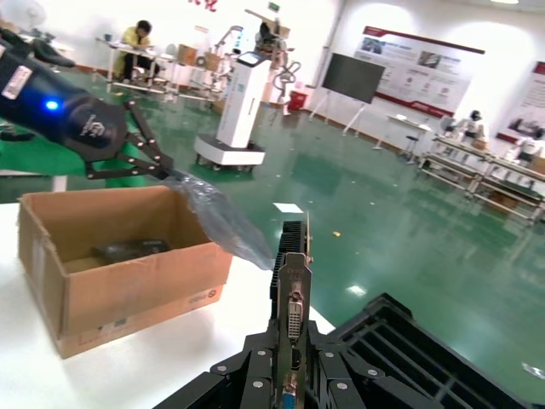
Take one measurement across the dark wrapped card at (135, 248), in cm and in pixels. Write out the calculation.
Physical span ≈ 14.1 cm
Edges: (100, 256), (163, 242)
Apparent span = √((163 - 100)² + (256 - 242)²) = 65 px
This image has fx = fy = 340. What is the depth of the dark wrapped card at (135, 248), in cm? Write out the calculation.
Distance = focal length · physical span / apparent span = 340 · 14.1 / 65 = 73.8 cm
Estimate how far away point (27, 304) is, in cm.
58.3
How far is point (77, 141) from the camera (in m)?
0.385
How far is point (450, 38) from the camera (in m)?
6.393
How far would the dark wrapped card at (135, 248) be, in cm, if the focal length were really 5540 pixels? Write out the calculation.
Distance = focal length · physical span / apparent span = 5540 · 14.1 / 65 = 1201.8 cm
